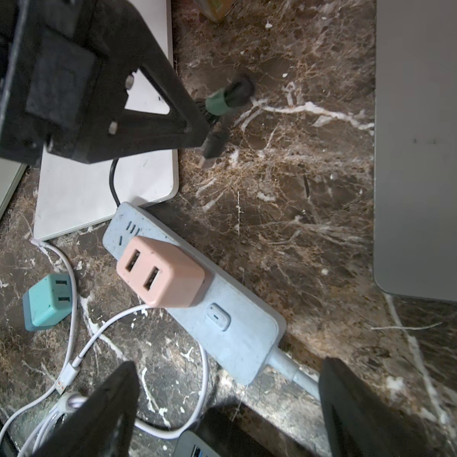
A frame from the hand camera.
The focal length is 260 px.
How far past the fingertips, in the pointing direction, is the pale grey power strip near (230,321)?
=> approximately 6.0cm
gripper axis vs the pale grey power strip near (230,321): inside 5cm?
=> yes
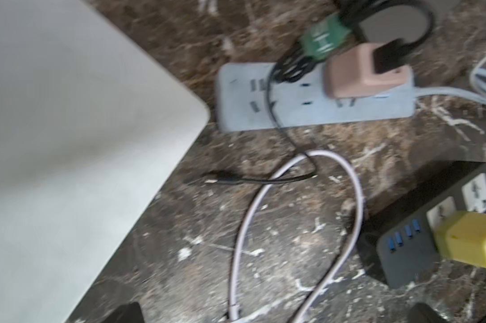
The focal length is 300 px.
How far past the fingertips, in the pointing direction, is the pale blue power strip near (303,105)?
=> approximately 15.4cm
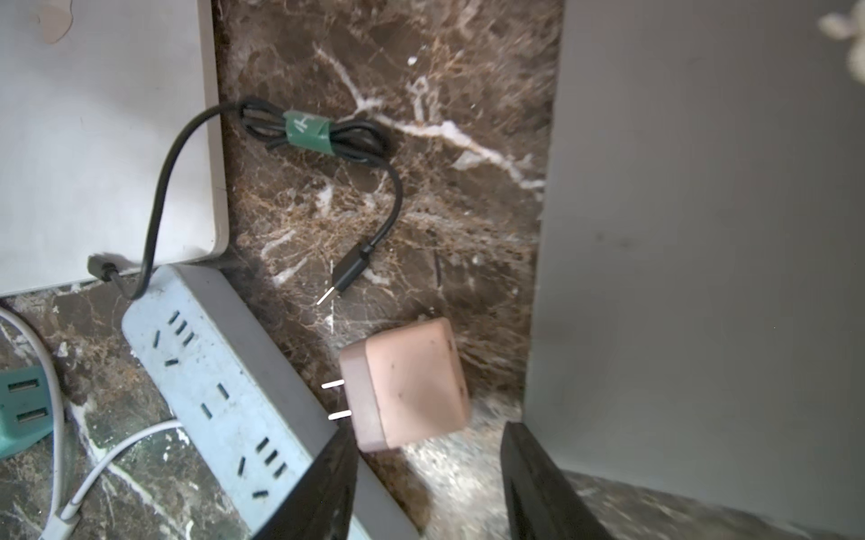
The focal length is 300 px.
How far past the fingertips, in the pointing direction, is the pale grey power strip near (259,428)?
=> approximately 2.5cm
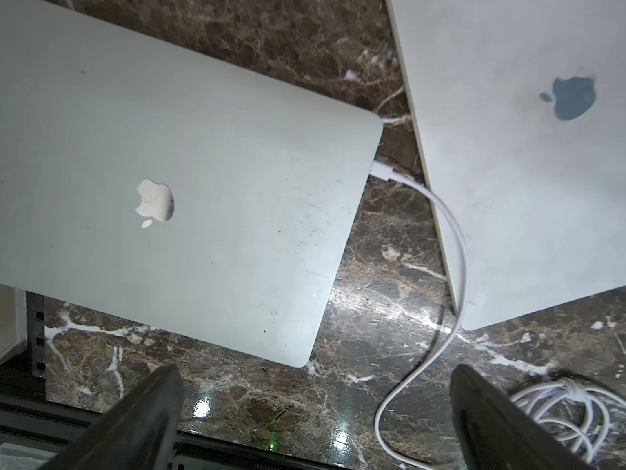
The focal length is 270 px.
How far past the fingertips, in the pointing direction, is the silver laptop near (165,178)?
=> approximately 14.0cm
